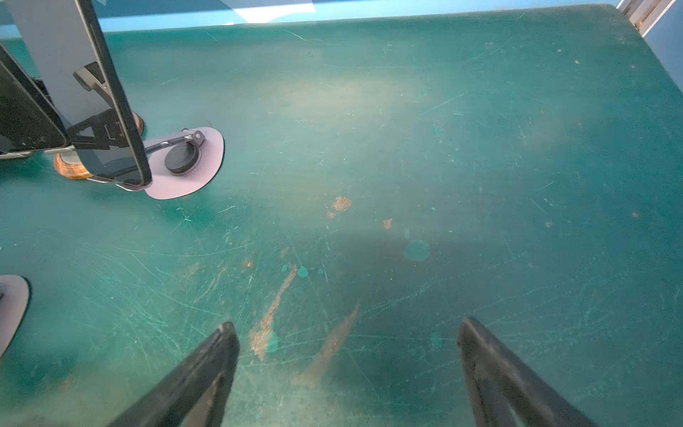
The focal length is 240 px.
The estimated depth of the surface at column 385, row 401 from the camera is 13.8 cm.
Of the surface at column 288, row 141 and the surface at column 396, row 261, the more remote from the camera is the surface at column 288, row 141.
The Euclidean distance from the surface at column 485, row 364 to the dark phone seen at column 110, row 122 measures 25.0 cm.
distance from the surface at column 385, row 401 to the surface at column 396, row 261 is roughly 7.7 cm
The z-distance from the camera to the dark phone seen at column 110, row 122 is 16.8 cm.
Of the surface at column 379, row 302 and the surface at column 485, row 364, the shallower in depth is the surface at column 485, row 364.
The distance between the camera and the surface at column 250, row 272 comes out to 18.3 cm.
